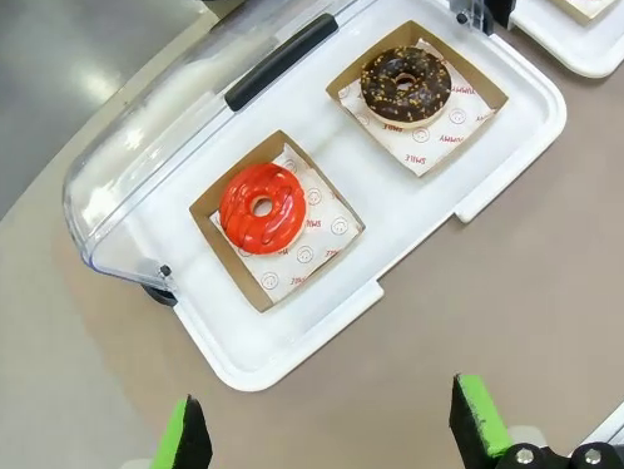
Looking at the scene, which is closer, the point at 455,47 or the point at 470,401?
the point at 470,401

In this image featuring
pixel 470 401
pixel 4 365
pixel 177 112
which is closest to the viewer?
pixel 470 401

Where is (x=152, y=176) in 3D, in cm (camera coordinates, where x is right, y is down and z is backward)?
(-11.3, -4.2, -30.9)

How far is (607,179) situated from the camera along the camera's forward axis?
1.330 ft

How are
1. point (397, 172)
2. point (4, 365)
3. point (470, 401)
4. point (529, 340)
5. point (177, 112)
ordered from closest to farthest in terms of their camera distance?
point (470, 401)
point (177, 112)
point (529, 340)
point (397, 172)
point (4, 365)

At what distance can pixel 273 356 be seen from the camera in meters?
0.43

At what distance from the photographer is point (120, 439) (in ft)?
4.51

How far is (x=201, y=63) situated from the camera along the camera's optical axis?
0.33m

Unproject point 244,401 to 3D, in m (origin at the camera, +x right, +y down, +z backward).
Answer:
(-0.068, 0.172, -0.443)

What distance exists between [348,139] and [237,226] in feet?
0.48

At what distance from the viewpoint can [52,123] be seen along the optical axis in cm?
178.2

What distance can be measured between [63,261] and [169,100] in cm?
32.9

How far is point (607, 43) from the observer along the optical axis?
16.62 inches

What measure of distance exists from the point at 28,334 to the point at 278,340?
1611 millimetres

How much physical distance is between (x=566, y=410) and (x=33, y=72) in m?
2.49

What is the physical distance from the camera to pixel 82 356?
1478 mm

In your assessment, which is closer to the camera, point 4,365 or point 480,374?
point 480,374

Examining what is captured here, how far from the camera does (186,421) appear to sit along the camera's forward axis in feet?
0.44

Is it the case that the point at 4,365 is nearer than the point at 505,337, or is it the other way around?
the point at 505,337

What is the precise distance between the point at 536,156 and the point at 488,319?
6.57 inches

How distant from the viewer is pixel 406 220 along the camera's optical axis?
0.44m

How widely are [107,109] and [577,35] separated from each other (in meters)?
1.75

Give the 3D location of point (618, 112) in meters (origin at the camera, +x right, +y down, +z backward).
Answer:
(0.343, -0.140, -0.415)
